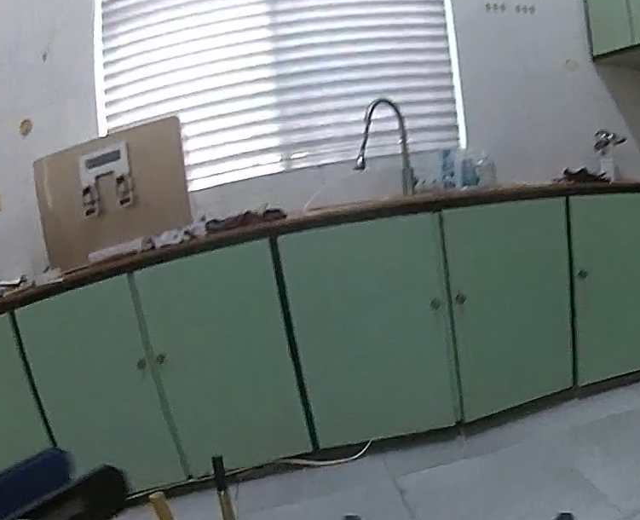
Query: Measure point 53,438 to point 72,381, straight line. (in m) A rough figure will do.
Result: 0.2 metres.
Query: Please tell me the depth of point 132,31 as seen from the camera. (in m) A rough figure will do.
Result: 1.9 metres.
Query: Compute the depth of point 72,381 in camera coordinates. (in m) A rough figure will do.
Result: 1.5 metres.
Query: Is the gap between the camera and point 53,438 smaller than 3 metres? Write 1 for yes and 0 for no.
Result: 1
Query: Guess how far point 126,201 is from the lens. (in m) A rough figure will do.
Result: 1.7 metres.
